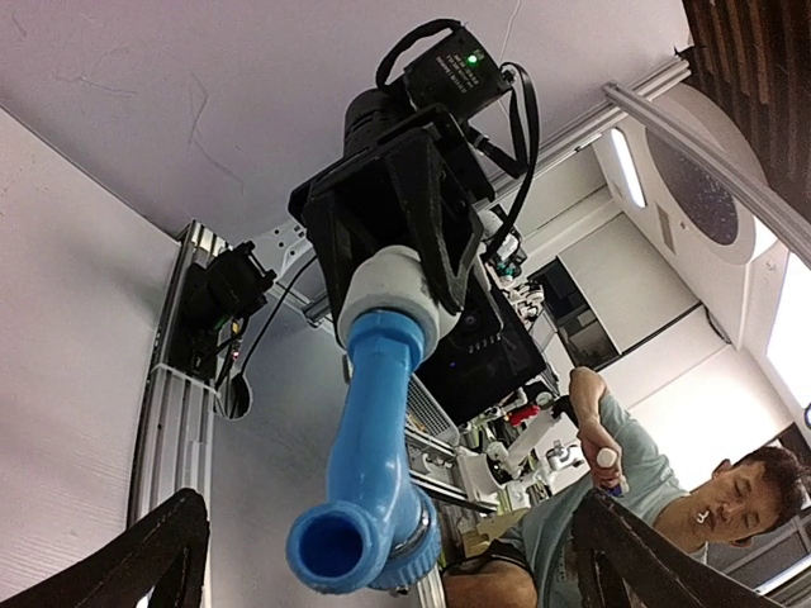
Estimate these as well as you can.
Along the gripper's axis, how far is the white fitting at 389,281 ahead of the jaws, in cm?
8.0 cm.
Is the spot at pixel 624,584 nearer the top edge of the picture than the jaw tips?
No.
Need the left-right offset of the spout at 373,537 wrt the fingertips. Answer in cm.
0.5 cm left.
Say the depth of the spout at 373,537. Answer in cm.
8.4 cm.
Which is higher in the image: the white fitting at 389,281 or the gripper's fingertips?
The white fitting at 389,281.
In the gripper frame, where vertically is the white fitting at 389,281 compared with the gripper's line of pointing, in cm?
2.5 cm up.
